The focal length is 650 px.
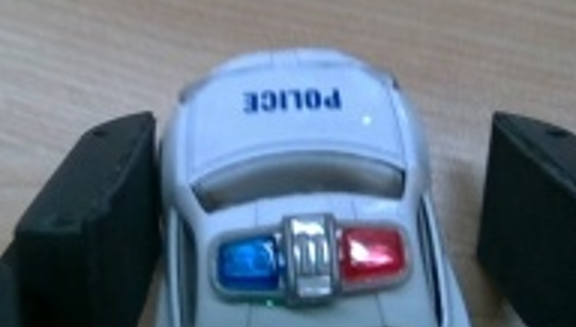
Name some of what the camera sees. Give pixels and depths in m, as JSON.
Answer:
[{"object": "white toy police car", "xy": [310, 262], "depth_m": 0.074}]

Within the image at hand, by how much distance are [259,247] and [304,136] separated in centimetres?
1.5

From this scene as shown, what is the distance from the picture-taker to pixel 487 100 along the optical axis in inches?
4.62

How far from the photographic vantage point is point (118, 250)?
7.3 cm

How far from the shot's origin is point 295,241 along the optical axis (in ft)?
0.25

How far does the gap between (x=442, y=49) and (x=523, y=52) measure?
1.5 centimetres

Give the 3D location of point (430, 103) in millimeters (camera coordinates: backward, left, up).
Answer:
(-117, -25, 11)

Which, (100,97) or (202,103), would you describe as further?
(100,97)

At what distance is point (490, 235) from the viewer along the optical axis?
0.09 metres

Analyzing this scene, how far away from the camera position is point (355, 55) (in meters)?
0.12

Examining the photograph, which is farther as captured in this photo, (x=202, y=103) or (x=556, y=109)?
(x=556, y=109)

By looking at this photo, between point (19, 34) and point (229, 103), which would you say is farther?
point (19, 34)

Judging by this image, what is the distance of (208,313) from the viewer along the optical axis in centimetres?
7.5

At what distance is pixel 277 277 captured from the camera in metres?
0.07

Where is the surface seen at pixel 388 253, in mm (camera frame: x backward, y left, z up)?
(-76, -11, -10)

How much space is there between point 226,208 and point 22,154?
5.4 centimetres

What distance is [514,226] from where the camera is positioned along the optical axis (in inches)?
3.37
